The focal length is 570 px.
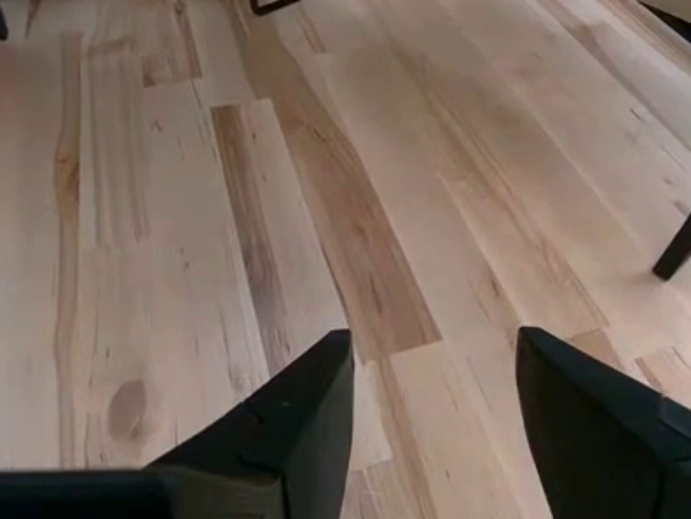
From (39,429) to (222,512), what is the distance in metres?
0.26

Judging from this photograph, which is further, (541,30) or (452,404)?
(541,30)

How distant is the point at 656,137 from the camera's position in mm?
389

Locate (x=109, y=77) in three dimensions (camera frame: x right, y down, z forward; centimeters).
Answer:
(-17.9, -13.8, 44.3)

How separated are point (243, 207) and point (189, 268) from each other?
53mm

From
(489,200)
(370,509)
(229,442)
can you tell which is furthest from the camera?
(489,200)

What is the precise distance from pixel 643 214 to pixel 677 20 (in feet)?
0.84

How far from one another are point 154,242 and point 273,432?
289 millimetres

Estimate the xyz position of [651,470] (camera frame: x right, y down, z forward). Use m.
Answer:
(0.034, 0.023, 0.060)

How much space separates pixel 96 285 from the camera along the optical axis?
0.32 metres

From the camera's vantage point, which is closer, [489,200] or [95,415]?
[95,415]

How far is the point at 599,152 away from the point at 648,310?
0.13 metres

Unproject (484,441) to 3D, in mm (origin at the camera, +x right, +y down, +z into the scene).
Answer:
(63, 82, 254)

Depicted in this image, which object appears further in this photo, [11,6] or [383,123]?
[11,6]

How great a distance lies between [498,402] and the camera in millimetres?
265

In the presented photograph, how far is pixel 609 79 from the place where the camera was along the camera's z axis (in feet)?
1.42

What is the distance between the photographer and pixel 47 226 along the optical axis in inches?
13.63

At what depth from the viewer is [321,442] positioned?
7.5 centimetres

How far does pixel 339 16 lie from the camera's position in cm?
49.9

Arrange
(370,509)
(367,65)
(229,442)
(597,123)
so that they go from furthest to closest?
(367,65) > (597,123) > (370,509) > (229,442)

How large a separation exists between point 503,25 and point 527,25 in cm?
2.2

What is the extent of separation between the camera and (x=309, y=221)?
34.4 cm

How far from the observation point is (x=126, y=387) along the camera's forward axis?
0.28 m
